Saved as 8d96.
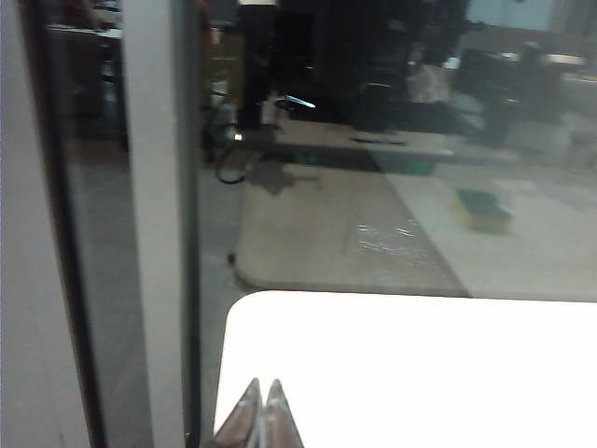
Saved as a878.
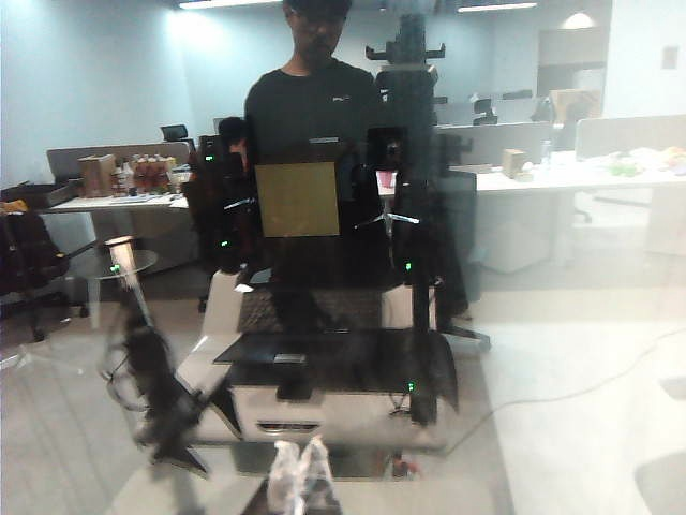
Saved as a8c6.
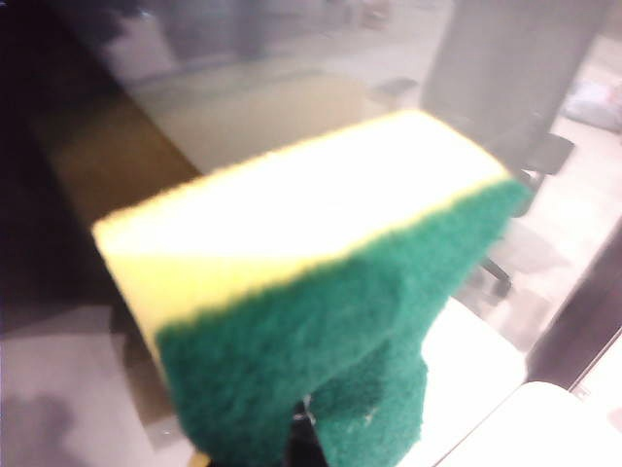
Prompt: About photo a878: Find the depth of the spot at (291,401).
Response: 1180 millimetres.

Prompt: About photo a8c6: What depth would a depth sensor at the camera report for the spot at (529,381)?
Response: 623 millimetres.

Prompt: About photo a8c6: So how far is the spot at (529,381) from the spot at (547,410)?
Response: 54 millimetres.

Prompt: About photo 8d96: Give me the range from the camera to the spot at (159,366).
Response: 447 millimetres.

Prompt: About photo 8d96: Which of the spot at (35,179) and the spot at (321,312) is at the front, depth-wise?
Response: The spot at (35,179).

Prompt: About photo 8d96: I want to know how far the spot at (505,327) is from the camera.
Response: 467 millimetres.

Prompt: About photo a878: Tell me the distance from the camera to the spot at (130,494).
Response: 980 millimetres.

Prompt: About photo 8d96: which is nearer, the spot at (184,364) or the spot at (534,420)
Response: The spot at (534,420).

